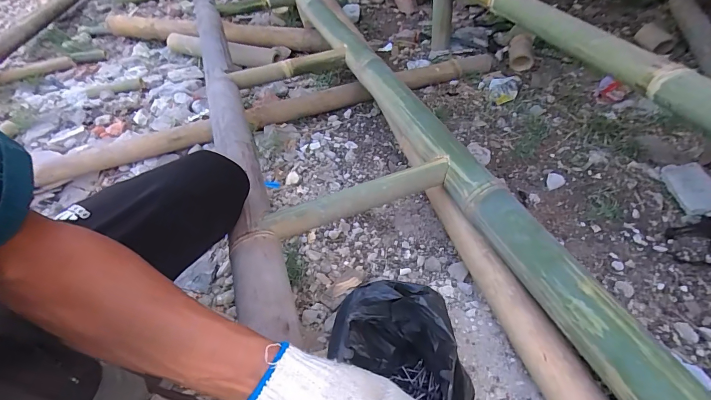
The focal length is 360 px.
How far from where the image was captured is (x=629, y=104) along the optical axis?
99.1 centimetres

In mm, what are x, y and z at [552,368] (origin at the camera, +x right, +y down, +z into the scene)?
(244, 208, 442)

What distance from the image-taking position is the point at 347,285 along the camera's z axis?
2.027ft

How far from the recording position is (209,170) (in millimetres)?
509

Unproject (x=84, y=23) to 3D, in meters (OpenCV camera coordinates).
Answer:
(-1.291, -0.840, 1.700)

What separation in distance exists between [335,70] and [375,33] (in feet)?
1.255

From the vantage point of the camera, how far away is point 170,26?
1.415 meters

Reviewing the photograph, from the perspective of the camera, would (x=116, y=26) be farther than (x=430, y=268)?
Yes

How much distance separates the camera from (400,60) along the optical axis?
128.6 centimetres

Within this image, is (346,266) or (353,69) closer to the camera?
(346,266)

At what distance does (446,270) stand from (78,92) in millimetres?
1390

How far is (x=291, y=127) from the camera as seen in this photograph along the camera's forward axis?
3.161ft

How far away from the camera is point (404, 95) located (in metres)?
0.752

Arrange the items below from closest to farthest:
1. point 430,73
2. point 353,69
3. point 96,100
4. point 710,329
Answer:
point 710,329 < point 353,69 < point 430,73 < point 96,100

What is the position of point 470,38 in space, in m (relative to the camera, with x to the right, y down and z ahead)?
(0.440, -0.618, 1.364)

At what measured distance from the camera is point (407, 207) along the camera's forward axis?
0.764 metres

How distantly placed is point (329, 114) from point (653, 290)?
80.1 centimetres

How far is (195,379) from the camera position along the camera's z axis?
0.275m

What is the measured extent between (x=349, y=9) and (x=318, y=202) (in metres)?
1.193

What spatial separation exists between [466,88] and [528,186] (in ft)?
1.374

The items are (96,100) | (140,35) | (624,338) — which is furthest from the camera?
(140,35)

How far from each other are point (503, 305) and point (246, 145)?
0.516m
